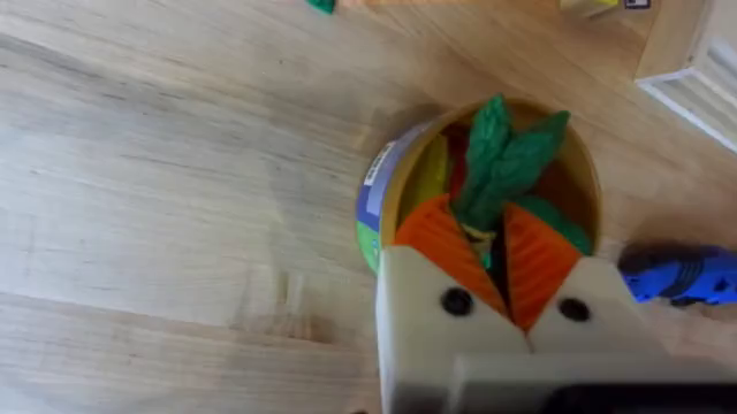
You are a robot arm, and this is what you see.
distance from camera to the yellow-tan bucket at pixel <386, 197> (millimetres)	231
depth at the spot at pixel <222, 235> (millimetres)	276
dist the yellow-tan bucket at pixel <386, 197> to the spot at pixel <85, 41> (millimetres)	200
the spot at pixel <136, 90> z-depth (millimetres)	257
